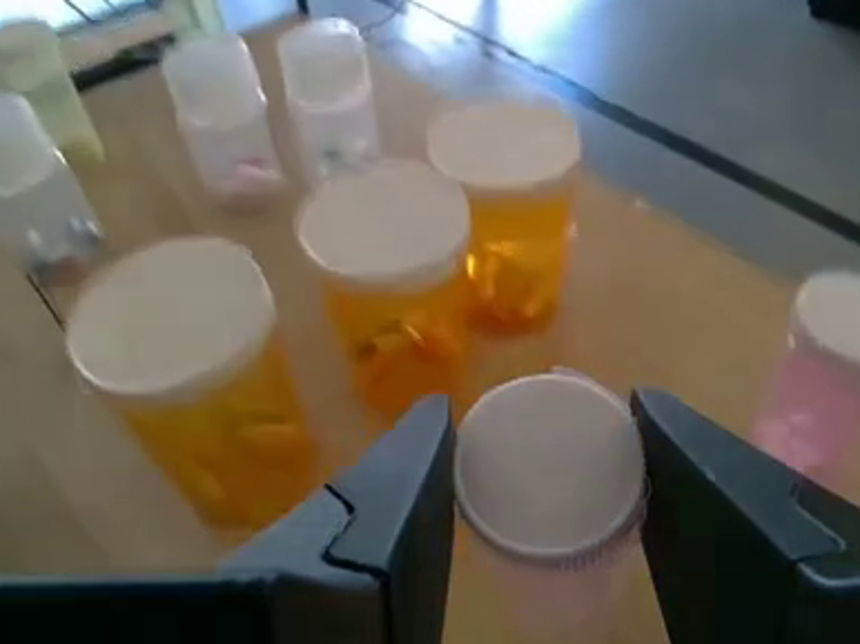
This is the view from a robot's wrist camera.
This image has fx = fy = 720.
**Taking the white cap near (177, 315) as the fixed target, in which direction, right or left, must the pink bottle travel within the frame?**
Left.

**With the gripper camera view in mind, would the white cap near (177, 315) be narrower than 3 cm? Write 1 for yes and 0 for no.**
0

